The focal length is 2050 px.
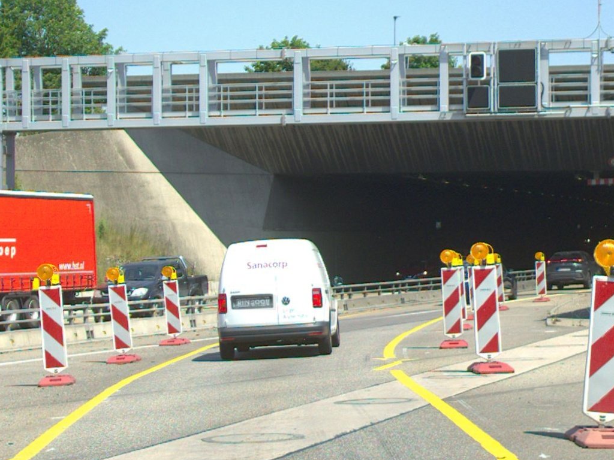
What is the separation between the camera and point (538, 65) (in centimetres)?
7321

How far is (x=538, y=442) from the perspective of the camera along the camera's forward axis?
1547cm

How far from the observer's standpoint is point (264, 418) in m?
17.8

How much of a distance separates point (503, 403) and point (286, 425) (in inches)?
110

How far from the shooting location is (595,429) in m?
15.6

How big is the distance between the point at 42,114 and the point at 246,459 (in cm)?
6485

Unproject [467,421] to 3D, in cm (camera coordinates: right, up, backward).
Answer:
(134, -159, -1712)

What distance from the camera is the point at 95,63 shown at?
258 ft

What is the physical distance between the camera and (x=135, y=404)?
816 inches

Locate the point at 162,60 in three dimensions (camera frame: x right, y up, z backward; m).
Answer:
(-5.48, 6.39, -78.05)

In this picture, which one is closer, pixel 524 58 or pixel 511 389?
pixel 511 389

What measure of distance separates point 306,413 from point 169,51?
58.9 m

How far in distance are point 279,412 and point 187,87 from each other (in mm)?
59593

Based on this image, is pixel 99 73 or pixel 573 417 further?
pixel 99 73

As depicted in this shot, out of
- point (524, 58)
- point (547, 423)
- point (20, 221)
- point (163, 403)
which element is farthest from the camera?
point (524, 58)

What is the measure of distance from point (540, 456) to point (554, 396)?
18.1 feet

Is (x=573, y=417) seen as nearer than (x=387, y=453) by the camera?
No

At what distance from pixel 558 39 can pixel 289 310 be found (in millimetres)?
43953

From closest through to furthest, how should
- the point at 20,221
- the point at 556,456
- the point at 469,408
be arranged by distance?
1. the point at 556,456
2. the point at 469,408
3. the point at 20,221

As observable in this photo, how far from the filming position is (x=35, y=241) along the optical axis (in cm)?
5836

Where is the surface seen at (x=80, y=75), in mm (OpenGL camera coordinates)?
(-8575, 5793, -77603)

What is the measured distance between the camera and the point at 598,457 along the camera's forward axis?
1453 centimetres

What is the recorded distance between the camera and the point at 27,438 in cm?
1682
